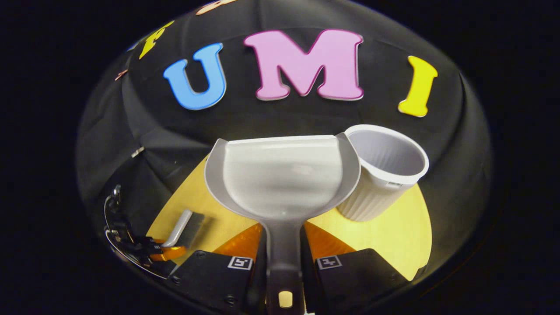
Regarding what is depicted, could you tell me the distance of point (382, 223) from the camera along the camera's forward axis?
1.147ft

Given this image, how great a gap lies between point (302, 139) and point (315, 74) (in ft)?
0.586

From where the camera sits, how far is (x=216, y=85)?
285 mm

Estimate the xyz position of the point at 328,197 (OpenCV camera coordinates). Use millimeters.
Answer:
(59, 52, 160)

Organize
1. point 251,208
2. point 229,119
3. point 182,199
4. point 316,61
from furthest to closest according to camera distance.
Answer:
point 182,199 → point 229,119 → point 316,61 → point 251,208

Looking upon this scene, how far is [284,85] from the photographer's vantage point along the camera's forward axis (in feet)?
0.888

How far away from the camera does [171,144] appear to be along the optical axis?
1.756 ft

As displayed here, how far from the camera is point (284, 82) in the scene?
26.5cm

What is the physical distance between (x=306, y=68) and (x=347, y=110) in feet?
0.483

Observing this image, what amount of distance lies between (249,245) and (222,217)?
0.478 metres

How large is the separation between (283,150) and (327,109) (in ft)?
0.631

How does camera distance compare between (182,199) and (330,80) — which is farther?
(182,199)

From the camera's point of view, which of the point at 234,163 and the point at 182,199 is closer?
the point at 234,163

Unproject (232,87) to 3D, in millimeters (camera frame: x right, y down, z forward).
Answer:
(-121, -208, 291)

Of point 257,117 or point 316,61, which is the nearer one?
point 316,61

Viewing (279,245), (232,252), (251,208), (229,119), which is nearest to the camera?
(232,252)

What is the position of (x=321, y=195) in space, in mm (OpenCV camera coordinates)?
(50, 49, 163)

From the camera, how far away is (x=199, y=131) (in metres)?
0.447

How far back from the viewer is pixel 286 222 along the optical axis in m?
0.126

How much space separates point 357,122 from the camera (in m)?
0.307

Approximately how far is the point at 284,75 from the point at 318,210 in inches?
11.53

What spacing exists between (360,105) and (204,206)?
703 millimetres

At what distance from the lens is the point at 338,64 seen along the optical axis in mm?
203
